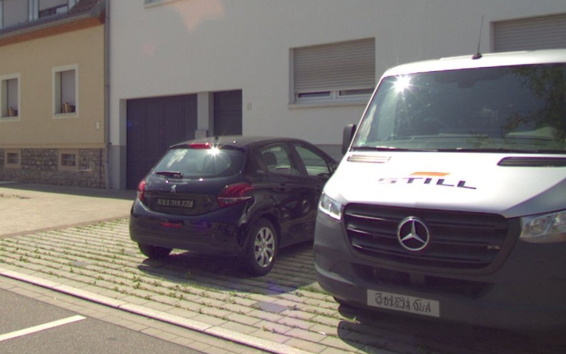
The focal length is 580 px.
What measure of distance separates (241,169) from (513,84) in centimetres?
274

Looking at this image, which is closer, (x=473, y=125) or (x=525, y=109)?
(x=473, y=125)

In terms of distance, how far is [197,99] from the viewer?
1431 cm

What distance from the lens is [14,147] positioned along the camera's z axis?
61.8 feet

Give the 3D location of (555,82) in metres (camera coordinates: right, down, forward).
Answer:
(2.41, -0.86, 5.82)

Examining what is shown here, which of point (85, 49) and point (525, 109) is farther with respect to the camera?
point (85, 49)

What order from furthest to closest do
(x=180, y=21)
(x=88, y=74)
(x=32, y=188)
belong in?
(x=88, y=74), (x=180, y=21), (x=32, y=188)

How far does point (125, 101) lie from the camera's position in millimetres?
15867

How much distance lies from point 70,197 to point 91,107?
588cm

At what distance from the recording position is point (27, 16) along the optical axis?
55.4 feet

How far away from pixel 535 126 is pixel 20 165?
1746cm

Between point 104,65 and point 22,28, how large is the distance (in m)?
4.19

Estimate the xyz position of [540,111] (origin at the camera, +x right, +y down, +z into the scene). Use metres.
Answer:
(2.33, -0.61, 5.94)

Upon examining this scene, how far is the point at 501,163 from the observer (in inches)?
161

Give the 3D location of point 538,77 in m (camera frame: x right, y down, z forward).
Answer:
(2.36, -0.94, 6.03)

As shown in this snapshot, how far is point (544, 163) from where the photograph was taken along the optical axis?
4.11 metres

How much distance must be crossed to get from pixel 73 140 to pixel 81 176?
1510mm

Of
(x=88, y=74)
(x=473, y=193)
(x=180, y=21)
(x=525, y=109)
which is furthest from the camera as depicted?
(x=88, y=74)

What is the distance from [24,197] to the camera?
11.1 meters

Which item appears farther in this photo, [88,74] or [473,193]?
[88,74]

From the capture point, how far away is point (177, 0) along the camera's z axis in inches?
568

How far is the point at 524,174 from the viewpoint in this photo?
4081 millimetres

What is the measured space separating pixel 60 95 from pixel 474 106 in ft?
46.8
